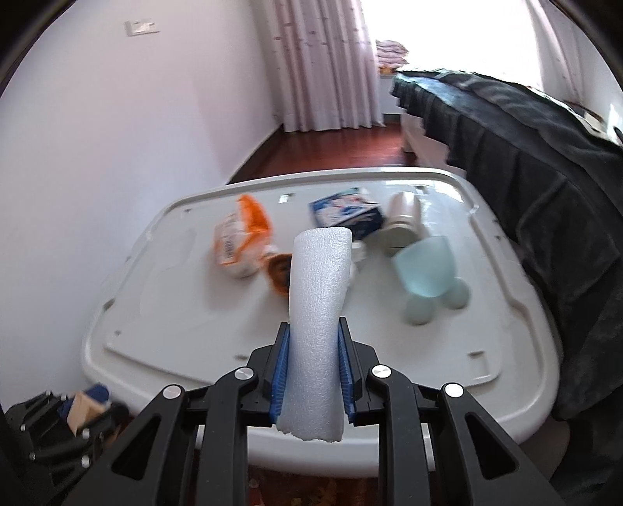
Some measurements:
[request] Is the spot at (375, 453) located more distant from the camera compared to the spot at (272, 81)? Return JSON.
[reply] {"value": false}
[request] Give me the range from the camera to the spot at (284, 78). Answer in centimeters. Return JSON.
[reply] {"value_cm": 141.7}
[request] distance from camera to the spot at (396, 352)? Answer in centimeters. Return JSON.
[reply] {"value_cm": 19.7}
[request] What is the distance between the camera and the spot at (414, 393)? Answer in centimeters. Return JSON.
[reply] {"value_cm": 6.2}
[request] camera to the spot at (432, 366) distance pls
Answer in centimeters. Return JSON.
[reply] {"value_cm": 18.1}
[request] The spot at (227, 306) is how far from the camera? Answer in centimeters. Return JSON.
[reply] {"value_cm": 26.5}
